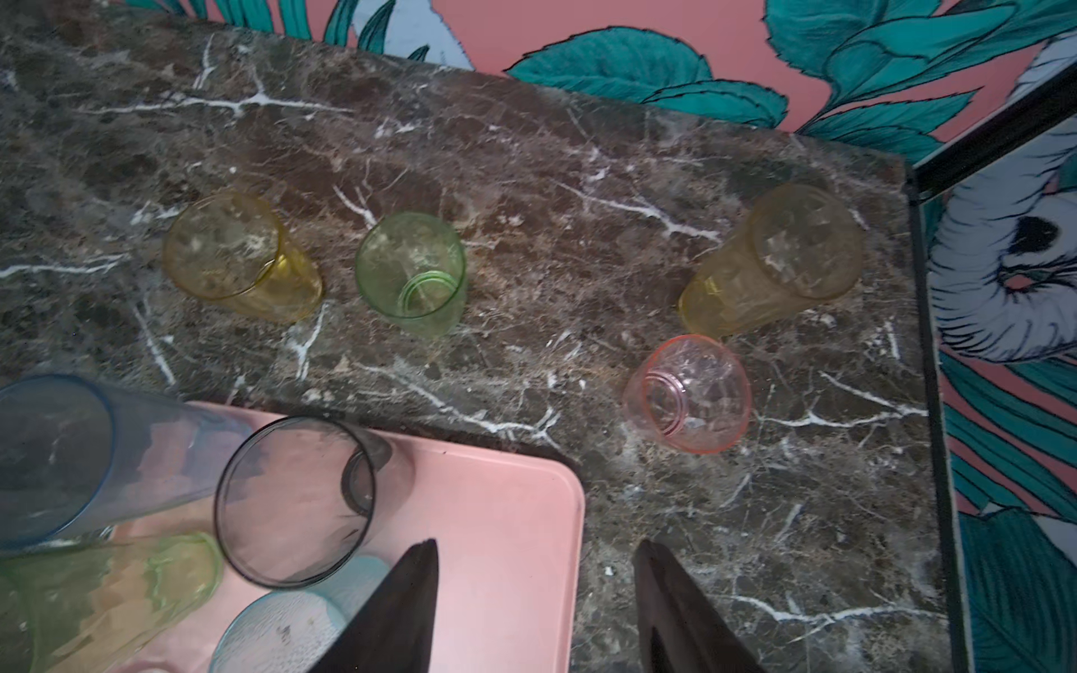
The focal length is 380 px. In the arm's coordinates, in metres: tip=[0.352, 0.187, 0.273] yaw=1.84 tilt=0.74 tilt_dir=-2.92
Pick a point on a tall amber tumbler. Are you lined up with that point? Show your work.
Tall amber tumbler: pixel (738, 279)
Going straight down, the gripper lands at: (517, 491)
Offset right in the picture ≈ 0.161 m
Offset up in the picture ≈ 0.145 m
Picture right, in the arm's axes = (cos(yaw), sin(yaw)) = (cos(1.84), sin(1.84)) = (-0.266, 0.964)
Picture up, in the arm's axes = (-sin(yaw), cos(yaw)) = (-0.964, -0.266)
Move = offset right * picture right + offset up * picture up = 0.161 * (-0.266, 0.964) + 0.145 * (-0.964, -0.266) = (-0.183, 0.117) m
Target = tip + move = (0.352, 0.187) + (-0.183, 0.117) = (0.169, 0.304) m
Length of the move = sqrt((-0.183)^2 + 0.117^2) = 0.217 m
Lined up (within 0.02 m)? 0.217 >= 0.02, so no
